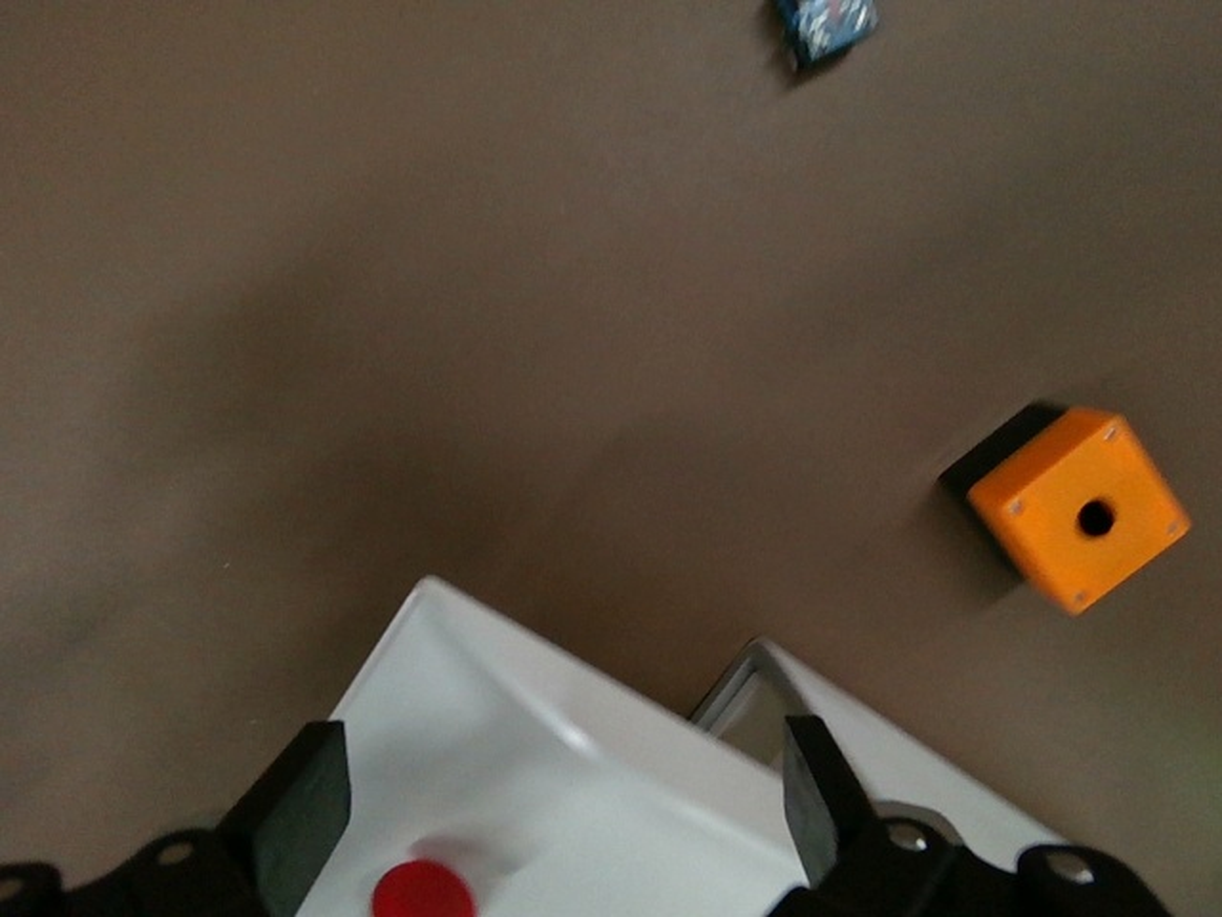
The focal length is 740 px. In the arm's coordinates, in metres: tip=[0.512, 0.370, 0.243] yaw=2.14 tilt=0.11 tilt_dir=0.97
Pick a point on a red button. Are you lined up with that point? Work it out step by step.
Red button: pixel (422, 887)
Spot straight below the gripper: (572, 474)
Offset right in the picture ≈ -0.057 m
Offset up in the picture ≈ -0.117 m
Picture right, in the arm's axes = (cos(yaw), sin(yaw)) = (cos(2.14), sin(2.14)) = (-0.539, 0.842)
Picture up, in the arm's axes = (-sin(yaw), cos(yaw)) = (-0.842, -0.539)
Move = offset right * picture right + offset up * picture up = -0.057 * (-0.539, 0.842) + (-0.117) * (-0.842, -0.539) = (0.129, 0.015) m
Goal = tip + move = (0.512, 0.370) + (0.129, 0.015) = (0.641, 0.385) m
Length of the move = sqrt(0.129^2 + 0.015^2) = 0.130 m
Lined up (within 0.02 m)? 0.130 >= 0.02, so no
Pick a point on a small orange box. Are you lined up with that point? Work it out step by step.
Small orange box: pixel (1079, 507)
Spot straight below the gripper: (572, 474)
Offset right in the picture ≈ 0.253 m
Offset up in the picture ≈ -0.010 m
Picture right, in the arm's axes = (cos(yaw), sin(yaw)) = (cos(2.14), sin(2.14)) = (-0.539, 0.842)
Picture up, in the arm's axes = (-sin(yaw), cos(yaw)) = (-0.842, -0.539)
Move = offset right * picture right + offset up * picture up = 0.253 * (-0.539, 0.842) + (-0.010) * (-0.842, -0.539) = (-0.128, 0.218) m
Goal = tip + move = (0.512, 0.370) + (-0.128, 0.218) = (0.384, 0.588) m
Length of the move = sqrt((-0.128)^2 + 0.218^2) = 0.253 m
Lined up (within 0.02 m)? 0.253 >= 0.02, so no
